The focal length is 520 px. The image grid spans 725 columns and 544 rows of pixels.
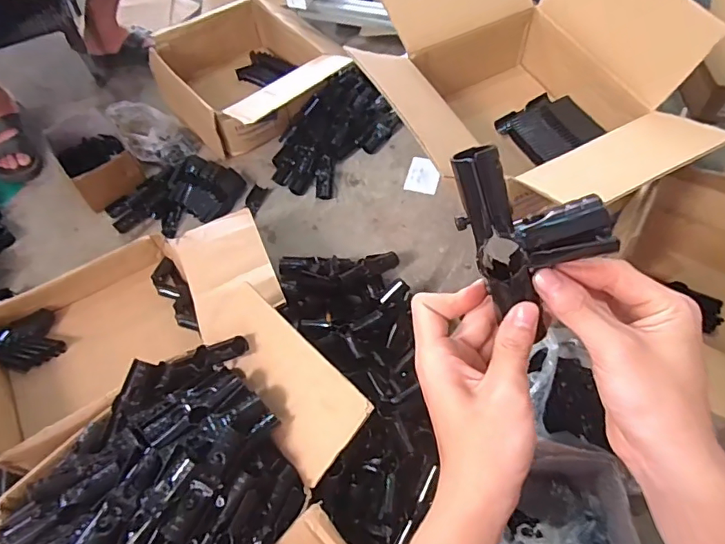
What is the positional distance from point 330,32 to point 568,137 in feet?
2.485

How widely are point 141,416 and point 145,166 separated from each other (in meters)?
0.634

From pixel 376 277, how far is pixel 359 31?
2.457 feet

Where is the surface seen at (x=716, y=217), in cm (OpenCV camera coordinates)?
(62.6, -9.7, 91.6)

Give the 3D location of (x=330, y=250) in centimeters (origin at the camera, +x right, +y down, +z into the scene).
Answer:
(-6.3, -4.2, 101.3)

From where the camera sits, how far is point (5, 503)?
674 millimetres

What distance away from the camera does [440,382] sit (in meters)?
0.317

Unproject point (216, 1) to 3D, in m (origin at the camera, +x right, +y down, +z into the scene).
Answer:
(-0.419, -0.777, 1.490)

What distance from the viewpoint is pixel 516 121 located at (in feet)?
3.089

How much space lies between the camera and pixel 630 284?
0.317m

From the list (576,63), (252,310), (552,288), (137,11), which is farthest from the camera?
(137,11)

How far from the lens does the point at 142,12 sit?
4.618 feet

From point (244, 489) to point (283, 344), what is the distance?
0.596ft

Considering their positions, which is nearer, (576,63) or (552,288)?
(552,288)

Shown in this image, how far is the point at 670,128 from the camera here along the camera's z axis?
0.746 meters

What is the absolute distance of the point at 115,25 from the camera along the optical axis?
4.245 feet

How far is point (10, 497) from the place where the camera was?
2.223 feet

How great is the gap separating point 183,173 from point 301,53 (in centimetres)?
48.4

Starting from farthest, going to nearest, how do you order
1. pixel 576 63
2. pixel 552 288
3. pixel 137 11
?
1. pixel 137 11
2. pixel 576 63
3. pixel 552 288

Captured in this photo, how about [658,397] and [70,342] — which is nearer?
[658,397]

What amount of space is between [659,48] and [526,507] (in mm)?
712

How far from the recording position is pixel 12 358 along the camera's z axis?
0.858m
